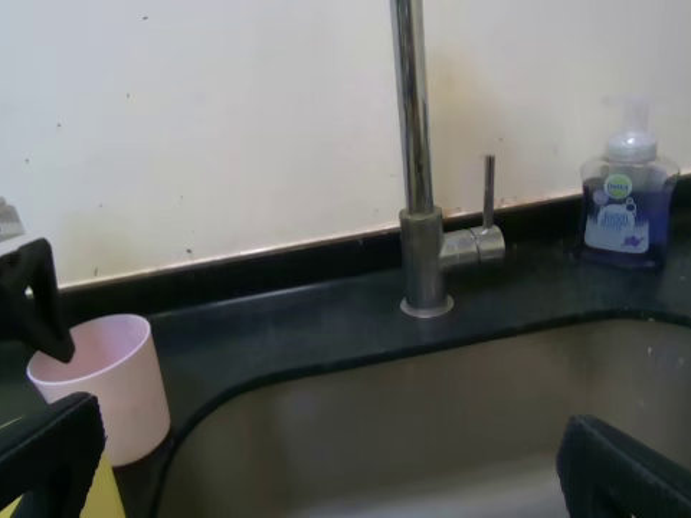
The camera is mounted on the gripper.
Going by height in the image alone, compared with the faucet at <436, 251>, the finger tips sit lower.
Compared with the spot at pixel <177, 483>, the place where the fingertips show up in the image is higher.
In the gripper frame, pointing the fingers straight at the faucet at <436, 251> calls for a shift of 9 cm to the right and 12 cm down.
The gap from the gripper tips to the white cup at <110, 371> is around 24 cm.
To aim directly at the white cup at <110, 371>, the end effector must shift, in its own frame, down.
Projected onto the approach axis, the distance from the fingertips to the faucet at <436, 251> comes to 31 cm.
